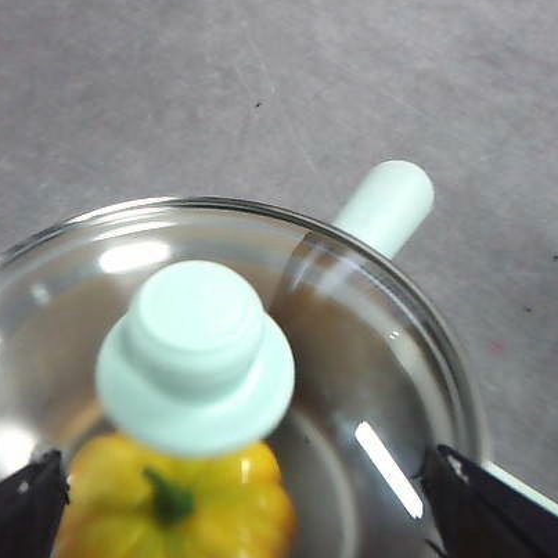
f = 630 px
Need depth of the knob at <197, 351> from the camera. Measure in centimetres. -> 13.7
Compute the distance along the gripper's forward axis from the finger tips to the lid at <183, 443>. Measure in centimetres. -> 2.4
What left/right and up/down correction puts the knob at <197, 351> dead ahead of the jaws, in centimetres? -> 1.2 left; 1.6 up
